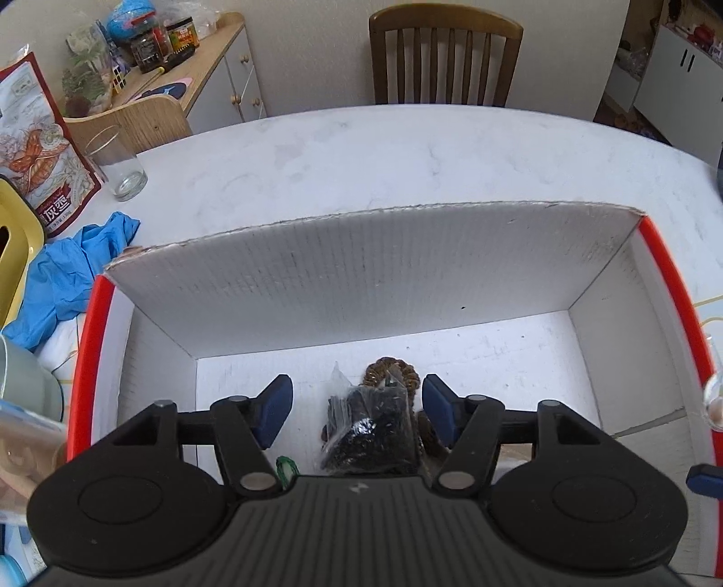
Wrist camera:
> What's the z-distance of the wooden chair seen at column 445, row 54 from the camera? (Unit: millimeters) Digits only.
786
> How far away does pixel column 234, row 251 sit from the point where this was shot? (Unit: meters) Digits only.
0.134
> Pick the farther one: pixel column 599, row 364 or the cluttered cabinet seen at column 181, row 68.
cluttered cabinet seen at column 181, row 68
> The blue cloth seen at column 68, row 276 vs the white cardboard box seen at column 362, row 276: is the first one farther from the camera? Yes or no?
yes
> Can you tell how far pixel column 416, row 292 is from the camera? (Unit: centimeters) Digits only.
18.1
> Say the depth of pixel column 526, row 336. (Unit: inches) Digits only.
8.4
